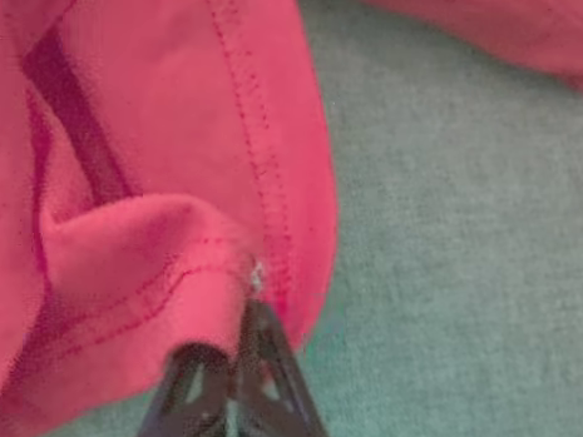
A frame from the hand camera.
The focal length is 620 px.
> Where along the depth axis is the spot at pixel column 174, row 150, counting from the camera?
1) 5 inches
2) 8 inches
3) 13 inches
4) 3 inches
1) 5 inches
> How much is the distance from the spot at pixel column 465, row 149 to the spot at pixel column 557, row 178? A rough figure will do.
1 inch
> is the camera less than 10 inches away from the spot at pixel column 411, row 50
1) No
2) Yes
2) Yes
> How far away does the spot at pixel column 465, row 149 sit from the point where this was shot?
1) 7 inches
2) 4 inches
1) 7 inches
